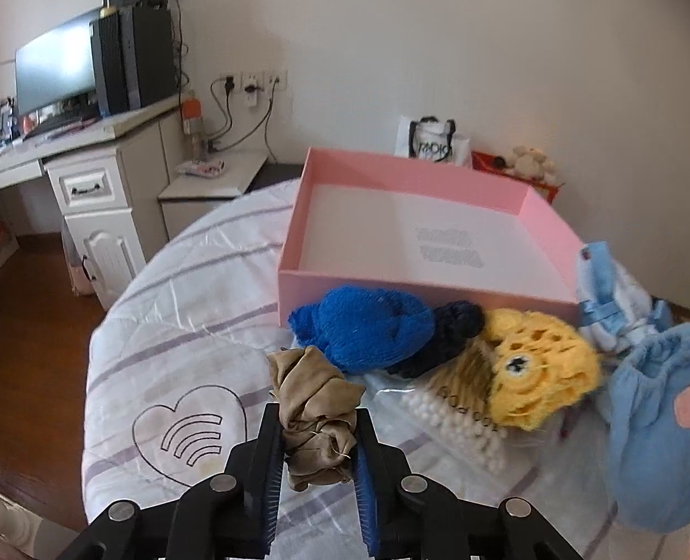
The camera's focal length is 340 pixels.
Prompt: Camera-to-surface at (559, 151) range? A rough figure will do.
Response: It's 1.42 metres away.

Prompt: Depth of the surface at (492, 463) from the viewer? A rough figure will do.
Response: Maybe 0.16 metres.

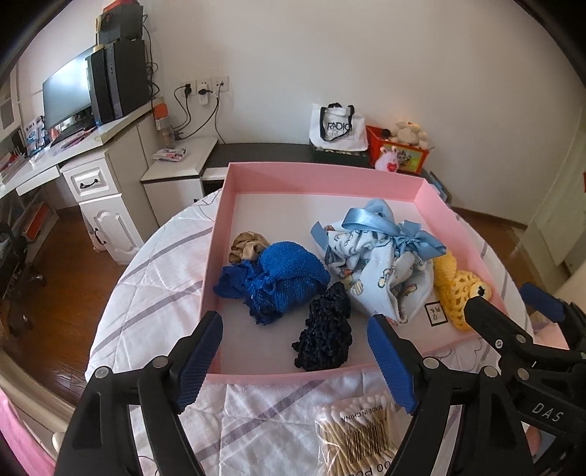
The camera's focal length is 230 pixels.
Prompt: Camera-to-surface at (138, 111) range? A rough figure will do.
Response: It's 0.69 metres away.

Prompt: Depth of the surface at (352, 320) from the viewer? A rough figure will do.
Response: Maybe 0.20 metres.

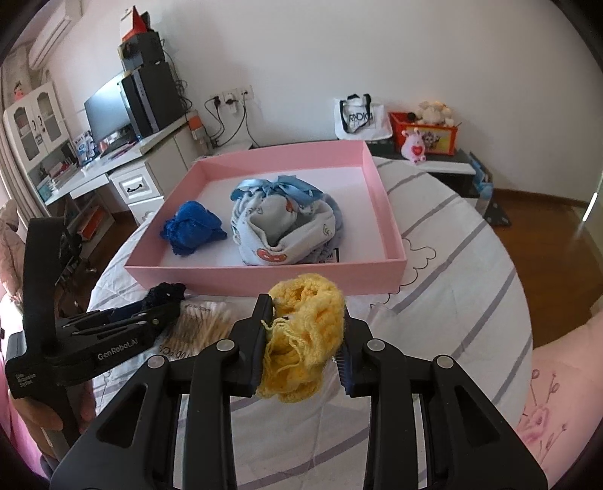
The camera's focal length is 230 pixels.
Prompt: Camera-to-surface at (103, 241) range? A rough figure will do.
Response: It's 1.72 metres away.

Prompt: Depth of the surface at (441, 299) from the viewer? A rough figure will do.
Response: Maybe 0.18 metres.

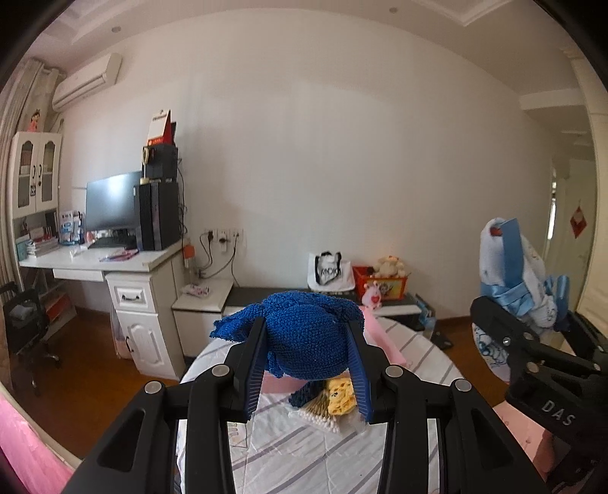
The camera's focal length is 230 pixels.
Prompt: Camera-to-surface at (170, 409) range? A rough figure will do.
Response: It's 0.06 metres away.

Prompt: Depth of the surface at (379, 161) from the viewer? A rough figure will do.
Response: Maybe 1.60 metres.

